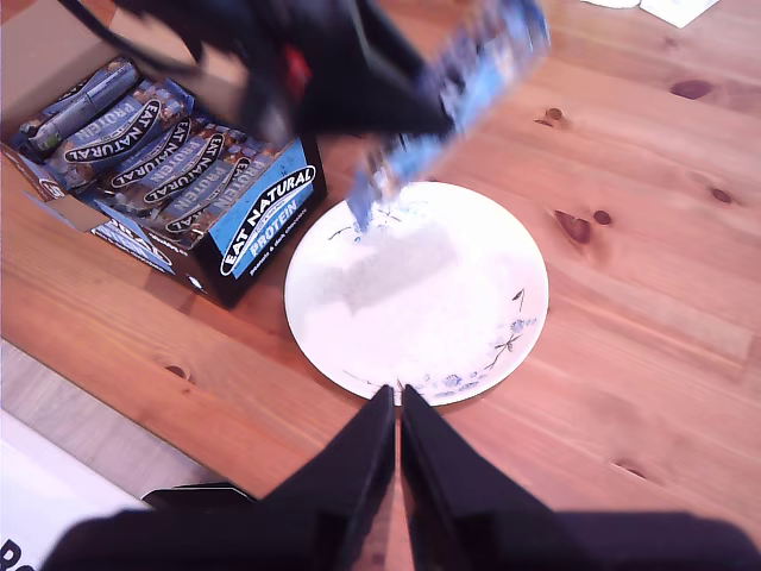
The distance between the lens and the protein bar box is 467 millimetres.
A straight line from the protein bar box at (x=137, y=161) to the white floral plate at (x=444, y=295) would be 289 millimetres long.
